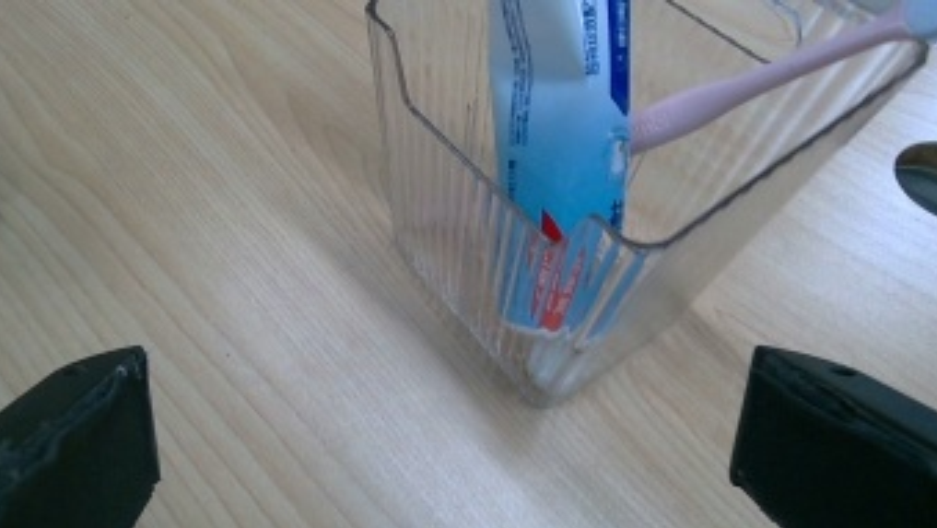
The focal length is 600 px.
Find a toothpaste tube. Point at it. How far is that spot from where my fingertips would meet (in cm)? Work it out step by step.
Where the fingertips would meet: pixel (436, 366), depth: about 11.2 cm
Toothpaste tube: pixel (559, 62), depth: about 16.7 cm
Ahead = object depth - fingertip depth = 16.7 - 11.2 = 5.5 cm
Right of the fingertips: about 3.9 cm
Down from the fingertips: about -8.2 cm
Distance = sqrt(ahead^2 + right^2 + down^2) = sqrt(5.5^2 + 3.9^2 + (-8.2)^2) = 10.6 cm
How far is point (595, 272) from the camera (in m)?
0.14
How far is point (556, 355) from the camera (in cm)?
18.6
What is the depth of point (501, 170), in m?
0.19
